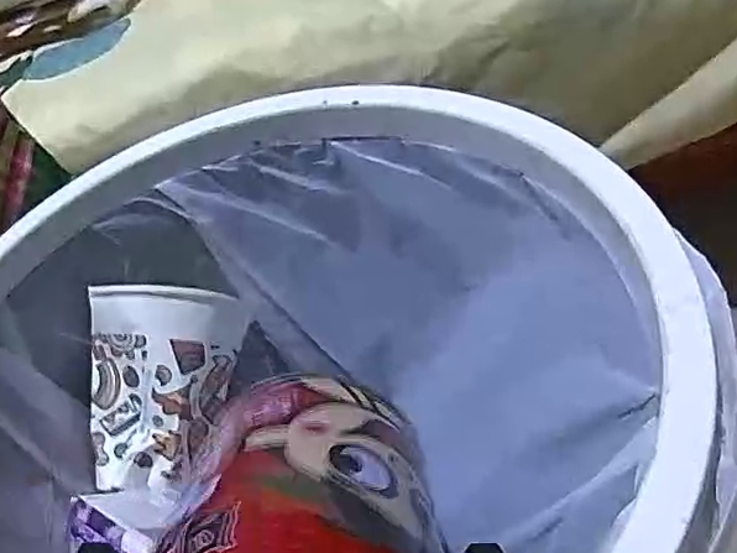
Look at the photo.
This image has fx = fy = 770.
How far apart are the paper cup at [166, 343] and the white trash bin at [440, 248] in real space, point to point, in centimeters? Around 10.4 centimeters
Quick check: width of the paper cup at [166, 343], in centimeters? Around 5.2 centimeters
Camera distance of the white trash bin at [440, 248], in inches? Around 10.5 inches
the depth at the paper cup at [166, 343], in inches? Around 10.8 inches
